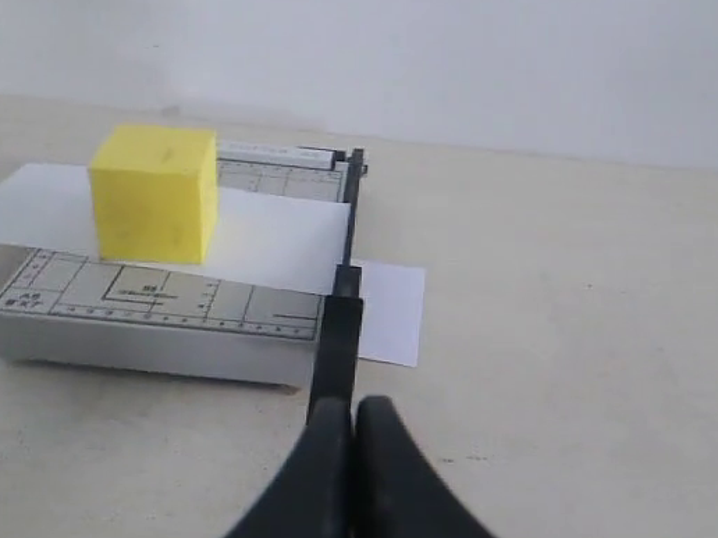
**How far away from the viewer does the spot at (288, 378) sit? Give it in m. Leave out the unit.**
0.375

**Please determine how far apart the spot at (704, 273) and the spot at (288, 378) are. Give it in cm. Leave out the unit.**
33.3

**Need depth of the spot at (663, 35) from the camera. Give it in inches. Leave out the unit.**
23.6

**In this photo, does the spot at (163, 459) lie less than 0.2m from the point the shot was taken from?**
no

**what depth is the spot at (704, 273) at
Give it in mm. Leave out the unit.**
516

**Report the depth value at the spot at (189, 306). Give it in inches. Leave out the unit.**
14.9

